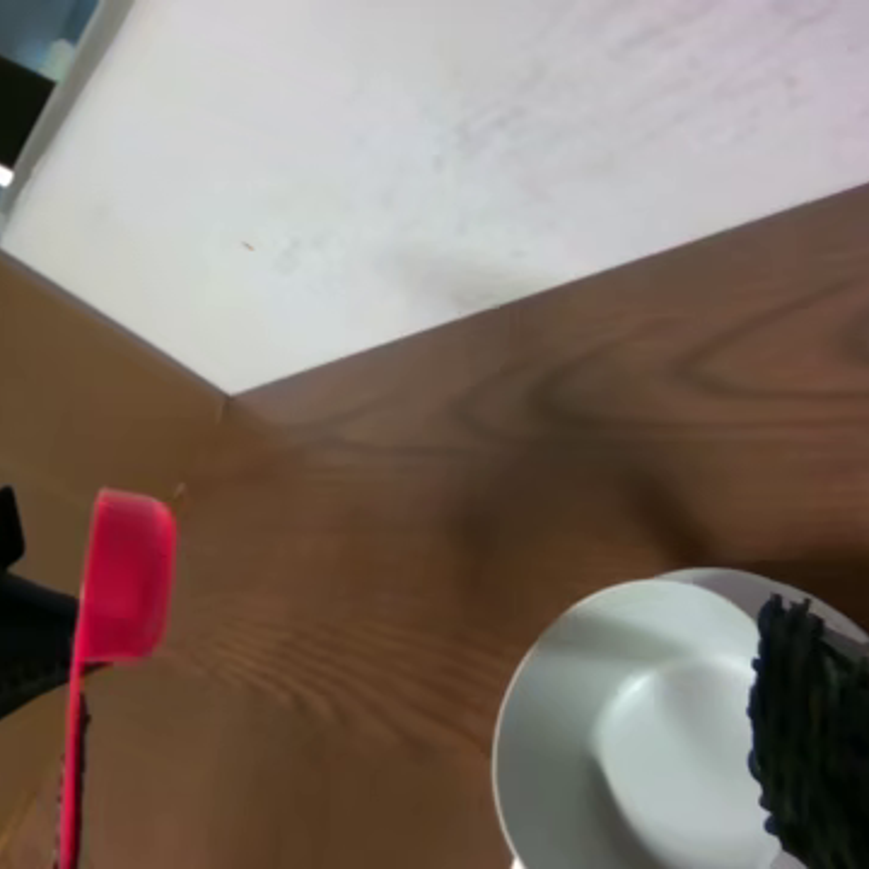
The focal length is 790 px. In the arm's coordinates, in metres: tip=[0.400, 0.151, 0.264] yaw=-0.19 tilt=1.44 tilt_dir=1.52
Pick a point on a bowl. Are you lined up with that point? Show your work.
Bowl: at (662, 749)
Going straight down, the gripper lands: right of the picture
Offset right in the picture ~ -0.056 m
Offset up in the picture ~ 0.118 m
Picture right, in the arm's axes = (cos(yaw), sin(yaw)) = (cos(-0.19), sin(-0.19)) = (0.982, -0.189)
Picture up, in the arm's axes = (-sin(yaw), cos(yaw)) = (0.189, 0.982)
Move = offset right * picture right + offset up * picture up = -0.056 * (0.982, -0.189) + 0.118 * (0.189, 0.982) = (-0.033, 0.126) m
Goal = tip + move = (0.400, 0.151) + (-0.033, 0.126) = (0.367, 0.277) m
Distance to move = sqrt((-0.033)**2 + 0.126**2) = 0.130 m
Lined up (within 0.02 m)? 0.130 >= 0.02, so no
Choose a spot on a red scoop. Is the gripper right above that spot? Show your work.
Red scoop: at (126, 580)
Going straight down, the gripper lands: right of the picture
Offset right in the picture ~ -0.139 m
Offset up in the picture ~ 0.135 m
Picture right, in the arm's axes = (cos(yaw), sin(yaw)) = (cos(-0.19), sin(-0.19)) = (0.982, -0.189)
Picture up, in the arm's axes = (-sin(yaw), cos(yaw)) = (0.189, 0.982)
Move = offset right * picture right + offset up * picture up = -0.139 * (0.982, -0.189) + 0.135 * (0.189, 0.982) = (-0.111, 0.159) m
Goal = tip + move = (0.400, 0.151) + (-0.111, 0.159) = (0.289, 0.310) m
Distance to move = sqrt((-0.111)**2 + 0.159**2) = 0.194 m
Lined up (within 0.02 m)? 0.194 >= 0.02, so no
